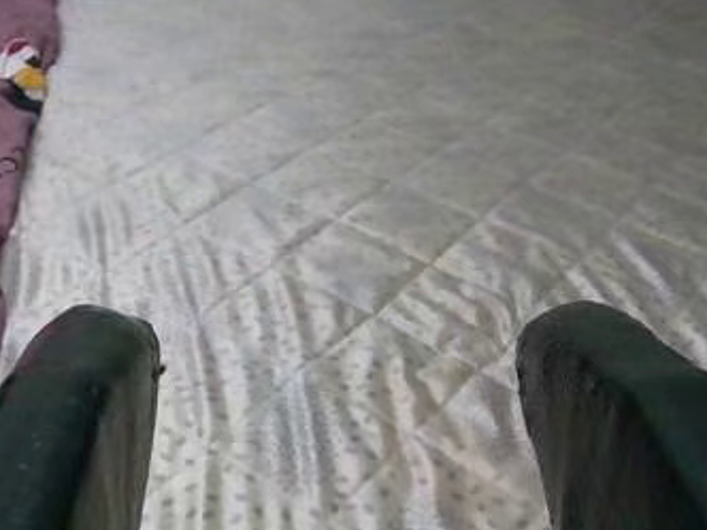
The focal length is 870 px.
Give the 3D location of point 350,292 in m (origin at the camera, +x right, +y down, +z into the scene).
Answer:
(-0.004, 0.023, 0.700)

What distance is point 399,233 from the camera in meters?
0.78

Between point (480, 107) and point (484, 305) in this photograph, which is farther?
point (480, 107)

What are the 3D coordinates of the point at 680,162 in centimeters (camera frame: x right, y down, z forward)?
(34.3, -10.8, 95.7)

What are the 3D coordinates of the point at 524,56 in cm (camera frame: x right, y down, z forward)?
(21.6, -26.6, 113.6)

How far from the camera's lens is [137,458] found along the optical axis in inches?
3.60

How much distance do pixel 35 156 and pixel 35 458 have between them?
790 millimetres

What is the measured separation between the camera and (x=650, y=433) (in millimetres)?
74

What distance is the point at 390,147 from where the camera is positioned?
35.35 inches

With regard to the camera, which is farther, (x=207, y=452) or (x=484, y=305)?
(x=484, y=305)

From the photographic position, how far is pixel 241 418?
57.6 cm

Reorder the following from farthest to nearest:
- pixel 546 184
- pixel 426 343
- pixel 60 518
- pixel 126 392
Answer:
pixel 546 184 > pixel 426 343 > pixel 126 392 > pixel 60 518

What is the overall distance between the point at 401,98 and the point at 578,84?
0.24m

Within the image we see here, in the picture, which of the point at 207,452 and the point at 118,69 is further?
the point at 118,69

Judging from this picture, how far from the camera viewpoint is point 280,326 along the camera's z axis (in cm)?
65.5

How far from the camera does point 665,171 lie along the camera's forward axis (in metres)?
0.93

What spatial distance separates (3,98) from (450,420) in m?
0.55

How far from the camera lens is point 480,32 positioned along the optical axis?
1186 millimetres

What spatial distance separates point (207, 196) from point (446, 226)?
0.714 ft

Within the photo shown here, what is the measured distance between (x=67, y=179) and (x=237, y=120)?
0.670 feet

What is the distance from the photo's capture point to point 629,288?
2.478 ft

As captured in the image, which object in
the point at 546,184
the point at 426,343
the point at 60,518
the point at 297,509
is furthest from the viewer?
the point at 546,184

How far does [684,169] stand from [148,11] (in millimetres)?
668
